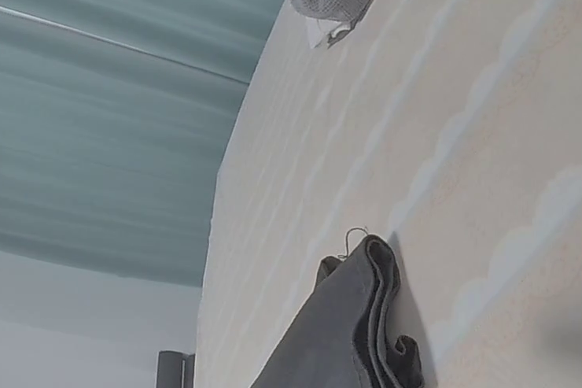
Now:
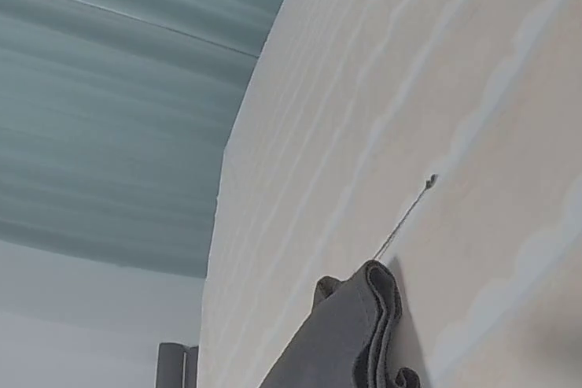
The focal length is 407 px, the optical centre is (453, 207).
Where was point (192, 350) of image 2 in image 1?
[190, 357]
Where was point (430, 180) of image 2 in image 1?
hidden
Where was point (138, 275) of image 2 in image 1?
[138, 285]
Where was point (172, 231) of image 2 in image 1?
[171, 244]
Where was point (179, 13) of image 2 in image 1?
[174, 40]
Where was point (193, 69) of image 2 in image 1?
[188, 93]
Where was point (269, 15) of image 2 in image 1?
[261, 42]
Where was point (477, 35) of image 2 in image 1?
[368, 202]
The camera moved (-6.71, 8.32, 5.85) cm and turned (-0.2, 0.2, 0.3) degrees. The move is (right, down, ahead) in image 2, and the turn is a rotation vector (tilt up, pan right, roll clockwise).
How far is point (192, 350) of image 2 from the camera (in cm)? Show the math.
In image 1: (190, 357)
Lens distortion: too large to triangulate
Estimated depth: about 209.2 cm
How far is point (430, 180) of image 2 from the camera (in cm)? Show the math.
In image 1: hidden, so can't triangulate
Estimated depth: about 20.2 cm
